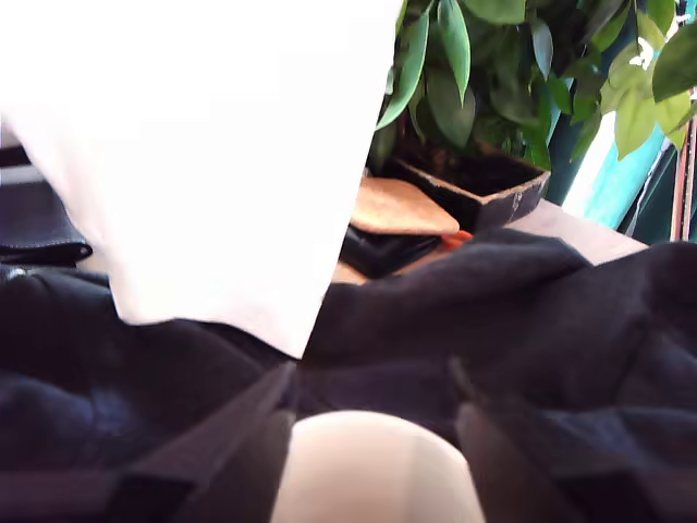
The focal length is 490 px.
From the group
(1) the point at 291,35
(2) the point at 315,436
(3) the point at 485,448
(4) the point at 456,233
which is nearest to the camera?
(3) the point at 485,448

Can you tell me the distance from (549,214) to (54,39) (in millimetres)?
415

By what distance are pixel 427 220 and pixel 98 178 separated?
0.241m

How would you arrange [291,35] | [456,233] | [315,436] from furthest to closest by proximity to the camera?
[456,233]
[291,35]
[315,436]

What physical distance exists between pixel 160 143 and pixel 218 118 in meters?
0.028

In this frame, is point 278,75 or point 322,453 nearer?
point 322,453

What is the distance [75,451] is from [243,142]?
15.0 centimetres

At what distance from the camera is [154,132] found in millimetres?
203

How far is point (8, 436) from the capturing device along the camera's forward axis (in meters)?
0.194

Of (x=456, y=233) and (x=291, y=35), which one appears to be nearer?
(x=291, y=35)

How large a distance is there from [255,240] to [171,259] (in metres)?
0.042

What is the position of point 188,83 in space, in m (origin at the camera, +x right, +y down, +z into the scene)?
(-0.068, -0.073, 0.206)

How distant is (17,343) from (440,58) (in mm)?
323

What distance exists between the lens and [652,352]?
10.75 inches

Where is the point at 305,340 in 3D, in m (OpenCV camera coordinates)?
(-0.027, 0.047, 0.284)

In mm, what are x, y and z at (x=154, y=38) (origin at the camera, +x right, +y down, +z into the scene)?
(-77, -86, 193)

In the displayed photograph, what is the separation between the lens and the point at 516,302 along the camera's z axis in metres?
0.308

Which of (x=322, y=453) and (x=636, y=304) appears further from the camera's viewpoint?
(x=636, y=304)

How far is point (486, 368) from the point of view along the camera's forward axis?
27.6 cm

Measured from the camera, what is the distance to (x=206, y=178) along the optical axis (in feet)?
0.734

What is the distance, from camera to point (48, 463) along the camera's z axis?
0.195 meters

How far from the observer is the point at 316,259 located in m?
0.280

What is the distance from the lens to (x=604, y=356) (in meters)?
0.273
